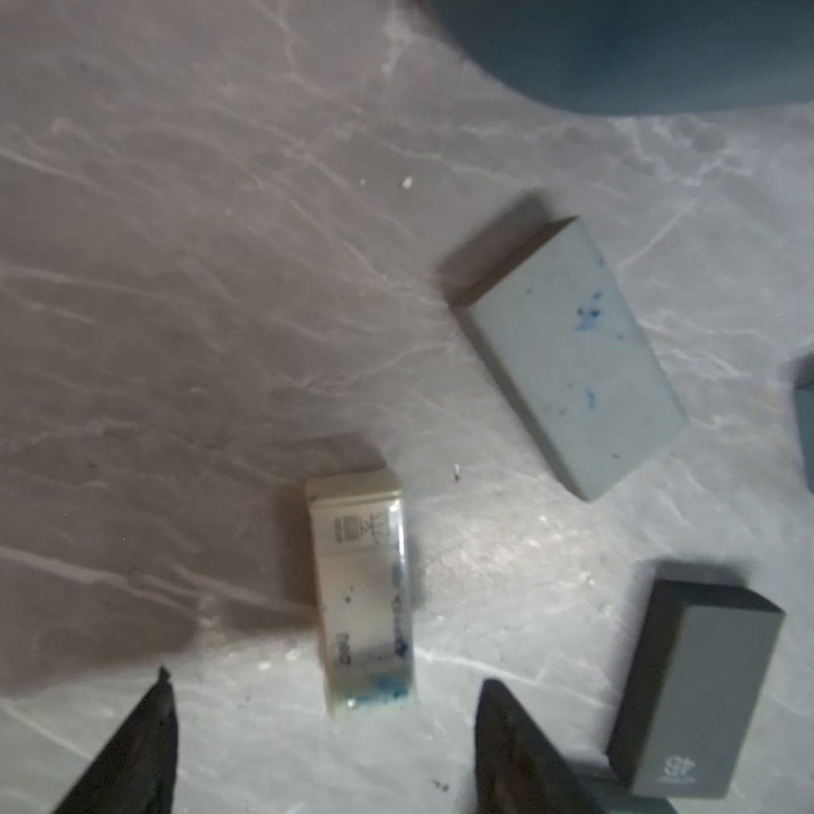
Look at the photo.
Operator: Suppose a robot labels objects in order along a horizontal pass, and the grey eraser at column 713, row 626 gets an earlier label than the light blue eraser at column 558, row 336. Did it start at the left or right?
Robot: Right.
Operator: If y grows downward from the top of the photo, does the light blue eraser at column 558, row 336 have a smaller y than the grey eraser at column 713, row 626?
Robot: Yes.
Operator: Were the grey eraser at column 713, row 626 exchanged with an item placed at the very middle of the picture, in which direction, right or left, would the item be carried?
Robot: Right.
